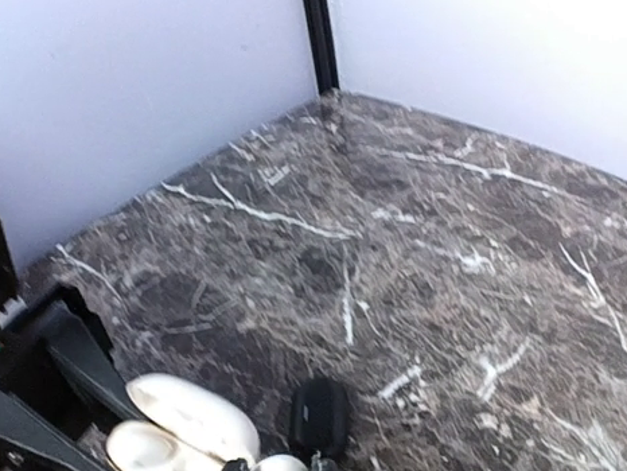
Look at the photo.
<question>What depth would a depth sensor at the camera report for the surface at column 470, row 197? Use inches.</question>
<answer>19.0</answer>
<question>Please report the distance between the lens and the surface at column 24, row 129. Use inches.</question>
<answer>18.8</answer>
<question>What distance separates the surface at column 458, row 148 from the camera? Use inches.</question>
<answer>22.2</answer>
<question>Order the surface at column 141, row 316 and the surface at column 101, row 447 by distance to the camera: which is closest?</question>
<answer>surface at column 101, row 447</answer>
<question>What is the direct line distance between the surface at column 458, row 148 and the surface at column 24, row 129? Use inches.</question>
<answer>21.4</answer>
